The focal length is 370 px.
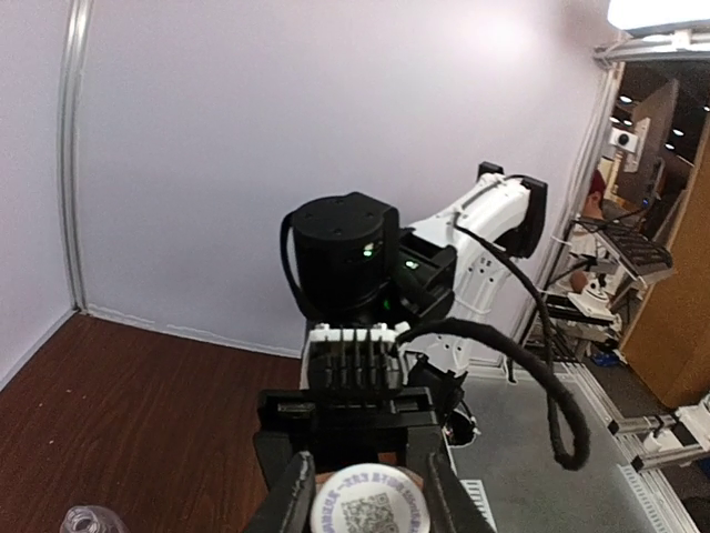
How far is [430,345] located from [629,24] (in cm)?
61.1

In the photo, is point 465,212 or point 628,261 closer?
point 465,212

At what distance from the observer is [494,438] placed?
61.5cm

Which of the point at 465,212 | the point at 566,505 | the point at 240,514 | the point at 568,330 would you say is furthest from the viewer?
the point at 568,330

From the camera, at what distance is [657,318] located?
2216 mm

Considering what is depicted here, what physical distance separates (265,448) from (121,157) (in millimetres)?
677

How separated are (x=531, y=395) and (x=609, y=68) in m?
0.70

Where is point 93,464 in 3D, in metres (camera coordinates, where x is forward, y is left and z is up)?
(0.383, 0.380, -0.262)

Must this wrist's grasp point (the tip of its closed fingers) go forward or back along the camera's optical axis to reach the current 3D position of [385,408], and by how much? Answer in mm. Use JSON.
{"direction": "forward", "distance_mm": 98}

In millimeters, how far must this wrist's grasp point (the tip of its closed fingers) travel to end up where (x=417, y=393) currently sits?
113

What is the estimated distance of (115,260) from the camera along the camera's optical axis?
683 millimetres

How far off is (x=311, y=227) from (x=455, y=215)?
0.649 feet

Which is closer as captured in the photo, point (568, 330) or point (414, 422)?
point (414, 422)

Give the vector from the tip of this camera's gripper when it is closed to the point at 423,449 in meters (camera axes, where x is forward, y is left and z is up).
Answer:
(0.082, -0.029, -0.034)

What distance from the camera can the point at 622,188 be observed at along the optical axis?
62.5 centimetres

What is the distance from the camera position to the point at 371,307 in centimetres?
24.5

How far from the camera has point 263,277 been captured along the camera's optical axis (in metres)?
0.71

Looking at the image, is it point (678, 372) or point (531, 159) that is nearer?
point (531, 159)

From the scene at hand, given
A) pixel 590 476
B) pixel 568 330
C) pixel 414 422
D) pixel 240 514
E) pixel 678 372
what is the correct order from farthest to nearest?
pixel 678 372
pixel 568 330
pixel 590 476
pixel 240 514
pixel 414 422

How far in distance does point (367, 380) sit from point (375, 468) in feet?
0.15

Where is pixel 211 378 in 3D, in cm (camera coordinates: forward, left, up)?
(61.5, 27.5, -17.9)

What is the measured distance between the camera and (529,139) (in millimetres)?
615

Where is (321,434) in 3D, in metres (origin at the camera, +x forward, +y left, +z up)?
(0.181, 0.023, -0.081)

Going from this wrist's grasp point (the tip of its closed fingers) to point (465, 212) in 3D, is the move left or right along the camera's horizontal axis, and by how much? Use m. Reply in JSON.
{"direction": "right", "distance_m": 0.103}

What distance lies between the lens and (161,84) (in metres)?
0.55

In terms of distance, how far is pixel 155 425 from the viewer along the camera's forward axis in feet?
1.59

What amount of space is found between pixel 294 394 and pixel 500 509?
47.1 cm
